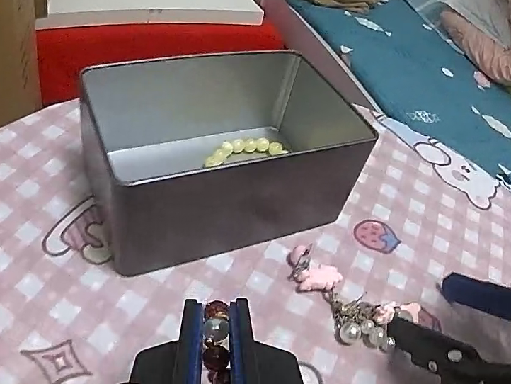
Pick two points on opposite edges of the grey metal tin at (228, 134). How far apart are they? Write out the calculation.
True span ~ 11.9 cm
Edges: (218, 52), (243, 247)
Apparent span = sqrt((243 - 218)**2 + (247 - 52)**2) = 197 px
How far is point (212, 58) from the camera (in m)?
0.256
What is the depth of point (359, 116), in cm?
23.6
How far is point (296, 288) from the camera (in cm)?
23.6
